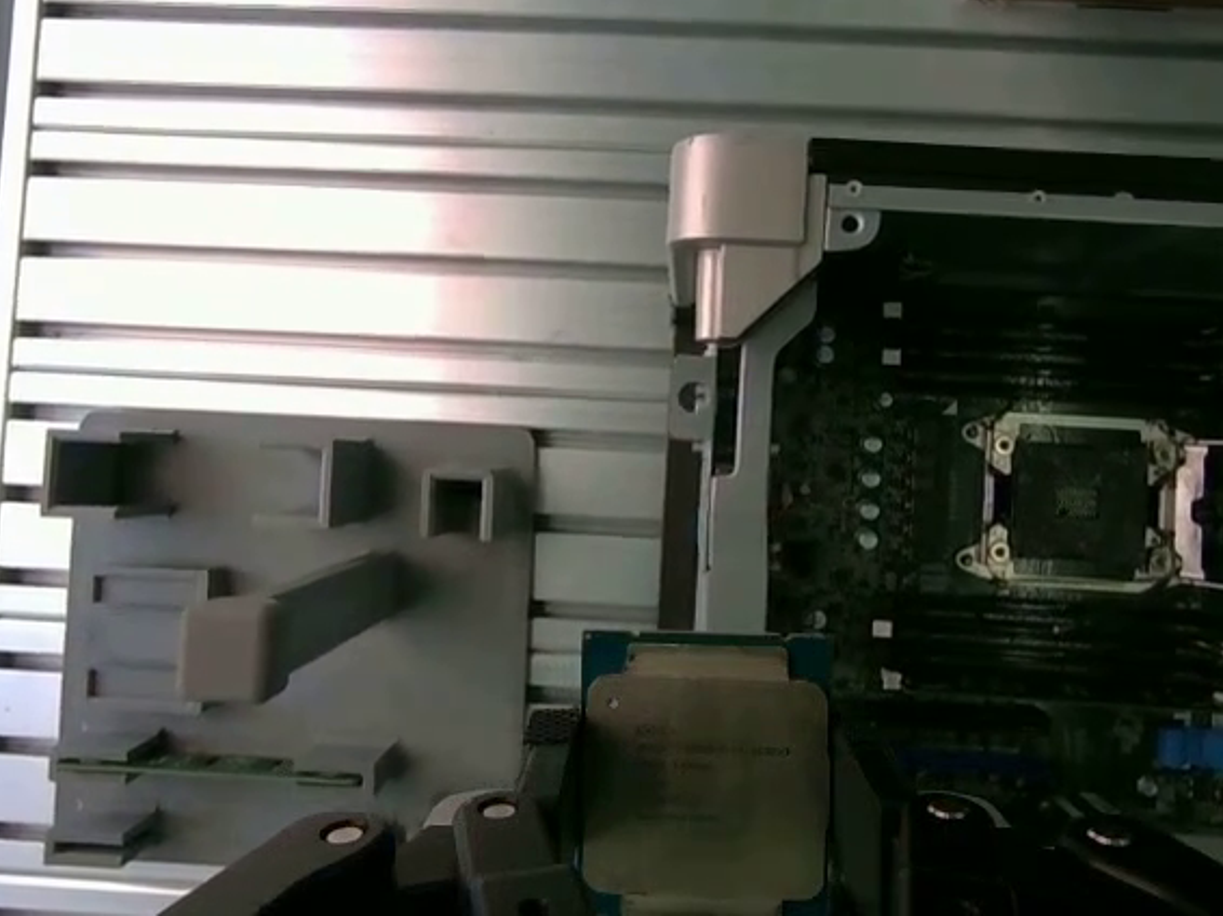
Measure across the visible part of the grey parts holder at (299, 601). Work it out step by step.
Physical span ≈ 21.6 cm
Opposite edges: (68, 638), (526, 638)
Span in the image = 526 - 68 = 458 px
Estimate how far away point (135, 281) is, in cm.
41.5
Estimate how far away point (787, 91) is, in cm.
41.0
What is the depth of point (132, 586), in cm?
39.1
